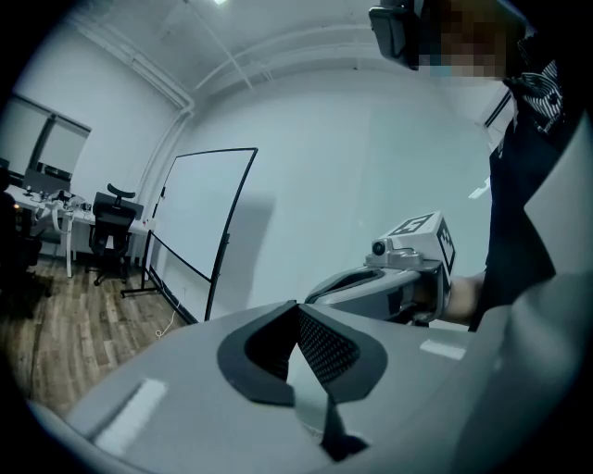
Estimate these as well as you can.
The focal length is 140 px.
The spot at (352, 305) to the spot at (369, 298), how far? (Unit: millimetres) 14
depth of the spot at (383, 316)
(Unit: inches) 3.7
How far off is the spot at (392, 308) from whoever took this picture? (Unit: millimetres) 96
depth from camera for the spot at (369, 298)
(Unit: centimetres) 9.4
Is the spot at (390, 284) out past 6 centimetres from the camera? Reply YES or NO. YES
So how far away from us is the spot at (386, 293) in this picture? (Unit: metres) 0.096
